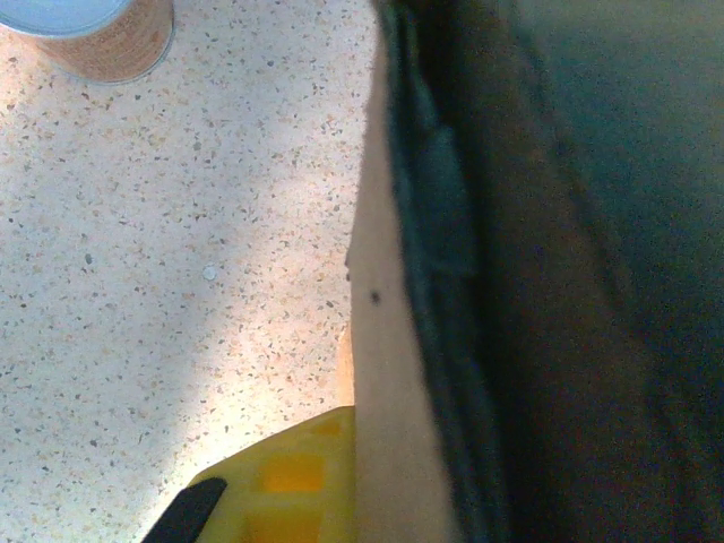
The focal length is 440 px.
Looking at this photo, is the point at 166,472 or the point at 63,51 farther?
the point at 166,472

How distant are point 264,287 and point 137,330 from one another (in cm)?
7.5

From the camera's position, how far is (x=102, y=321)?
244 mm

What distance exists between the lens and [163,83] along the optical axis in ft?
0.781

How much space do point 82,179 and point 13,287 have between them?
0.225 ft

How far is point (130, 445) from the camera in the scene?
253 mm

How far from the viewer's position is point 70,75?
22.8cm

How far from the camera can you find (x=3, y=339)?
0.768ft

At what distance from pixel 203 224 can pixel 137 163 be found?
4.7 cm

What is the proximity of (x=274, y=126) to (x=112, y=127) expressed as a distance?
0.086m

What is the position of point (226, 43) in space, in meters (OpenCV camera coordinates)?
(-0.075, -0.126, 0.243)

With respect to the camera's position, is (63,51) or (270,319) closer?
(63,51)

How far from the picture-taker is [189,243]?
249mm

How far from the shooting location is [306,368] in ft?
0.889

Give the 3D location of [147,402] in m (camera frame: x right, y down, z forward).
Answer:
(-0.124, 0.076, 0.253)

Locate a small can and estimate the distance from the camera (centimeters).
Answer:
(96,34), 17.9 centimeters

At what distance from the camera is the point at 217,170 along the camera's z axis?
0.249 m
